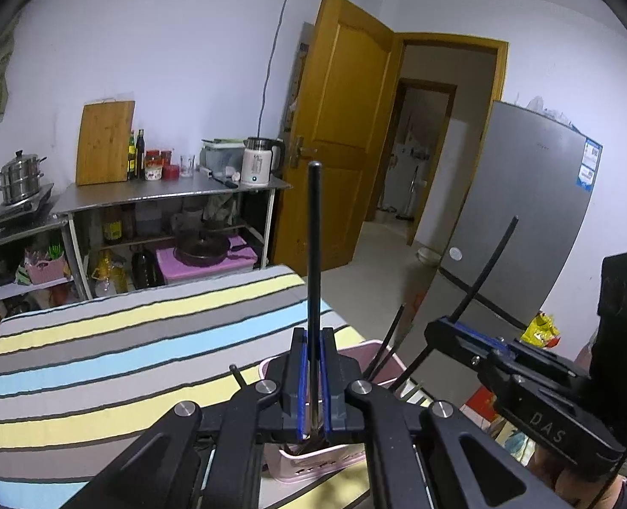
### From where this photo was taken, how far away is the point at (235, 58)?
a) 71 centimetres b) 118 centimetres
b)

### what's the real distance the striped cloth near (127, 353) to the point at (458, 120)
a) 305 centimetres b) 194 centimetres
a)

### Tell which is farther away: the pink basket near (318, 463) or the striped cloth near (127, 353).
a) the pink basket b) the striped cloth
b)

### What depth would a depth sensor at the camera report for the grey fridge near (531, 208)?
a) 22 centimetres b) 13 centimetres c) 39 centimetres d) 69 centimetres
d)

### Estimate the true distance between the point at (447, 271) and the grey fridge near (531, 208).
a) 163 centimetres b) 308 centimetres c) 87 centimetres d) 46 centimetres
d)

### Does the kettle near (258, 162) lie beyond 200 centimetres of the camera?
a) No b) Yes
a)

